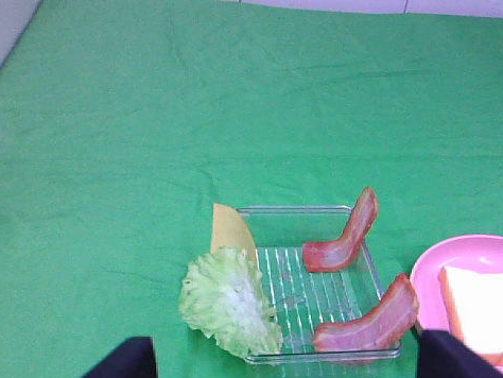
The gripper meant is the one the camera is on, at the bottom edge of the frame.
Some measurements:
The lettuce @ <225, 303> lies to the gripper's left.
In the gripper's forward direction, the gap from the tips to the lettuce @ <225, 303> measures 29.0 centimeters.
